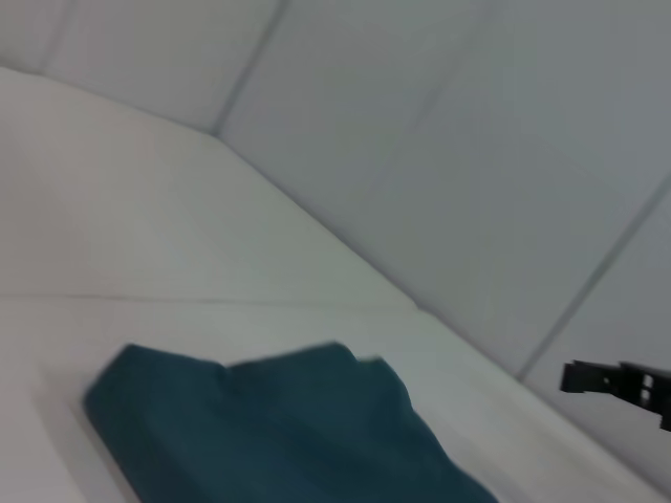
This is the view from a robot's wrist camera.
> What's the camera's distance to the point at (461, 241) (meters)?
0.986 m.
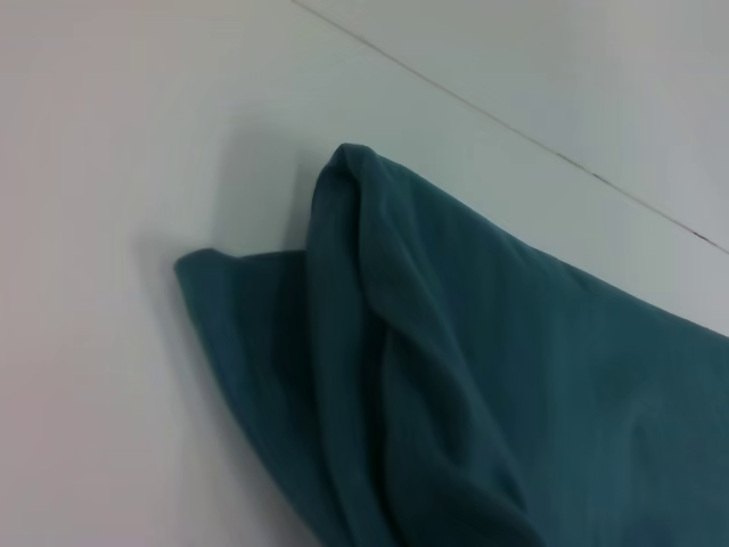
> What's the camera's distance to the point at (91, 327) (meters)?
0.192 m.
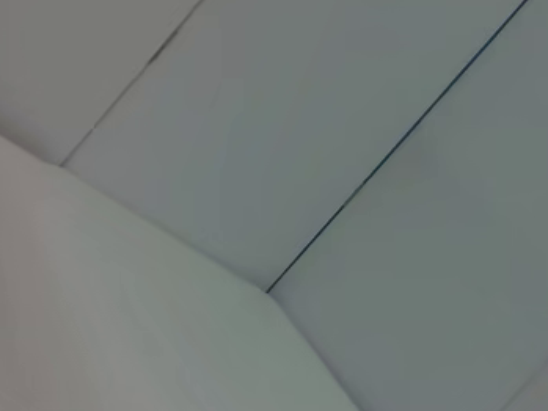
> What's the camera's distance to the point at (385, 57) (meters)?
1.190 m.
